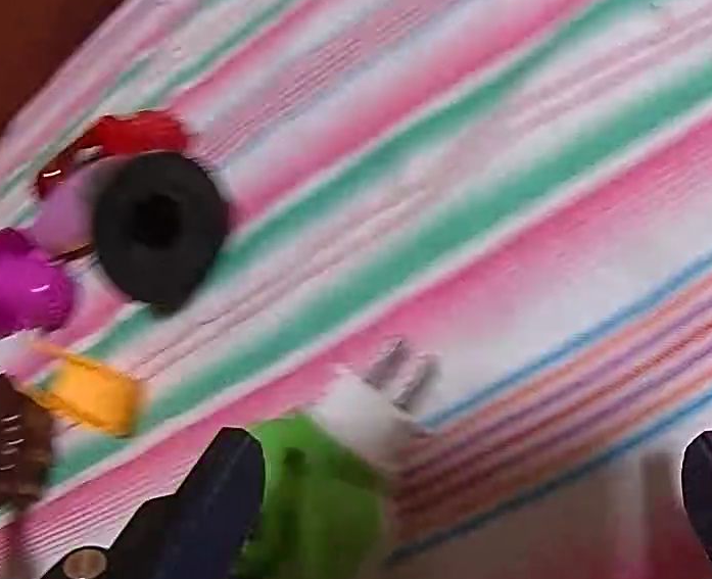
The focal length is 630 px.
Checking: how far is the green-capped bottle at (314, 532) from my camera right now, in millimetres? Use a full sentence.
The depth of the green-capped bottle at (314, 532) is 141 millimetres.
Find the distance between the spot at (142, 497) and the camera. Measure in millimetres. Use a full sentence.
The spot at (142, 497) is at a depth of 224 millimetres.
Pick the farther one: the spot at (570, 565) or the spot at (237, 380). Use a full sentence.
Seen from the camera, of the spot at (570, 565) and the spot at (237, 380) the further one is the spot at (237, 380).
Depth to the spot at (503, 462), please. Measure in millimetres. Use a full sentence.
The estimated depth of the spot at (503, 462) from the camera is 157 millimetres.
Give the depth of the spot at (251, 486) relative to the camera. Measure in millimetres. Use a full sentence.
From the lens, the spot at (251, 486) is about 111 millimetres away.
